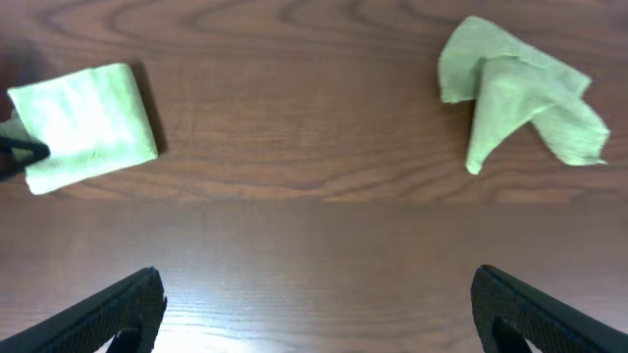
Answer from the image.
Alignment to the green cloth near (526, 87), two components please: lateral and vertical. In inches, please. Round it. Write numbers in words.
Ten inches to the right; zero inches up.
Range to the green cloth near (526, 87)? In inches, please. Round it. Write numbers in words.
Fifteen inches.
